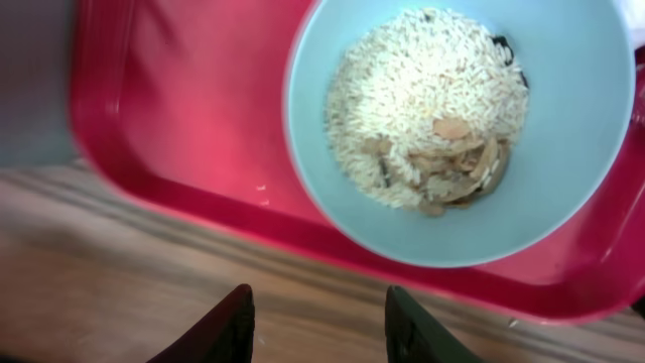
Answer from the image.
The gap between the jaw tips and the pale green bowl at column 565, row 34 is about 138 millimeters.
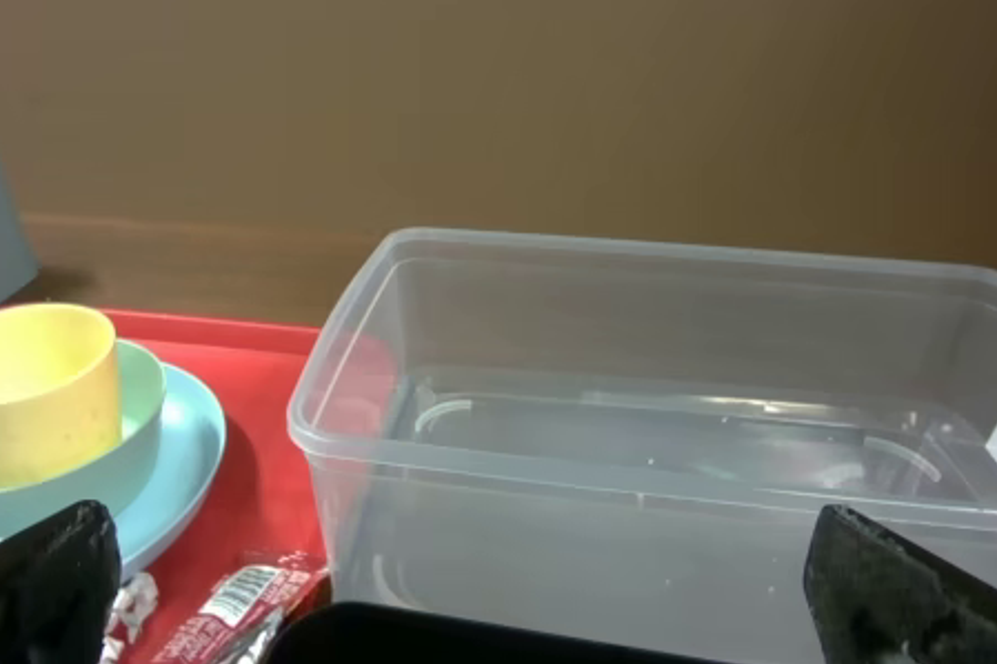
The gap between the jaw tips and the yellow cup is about 292 millimeters.
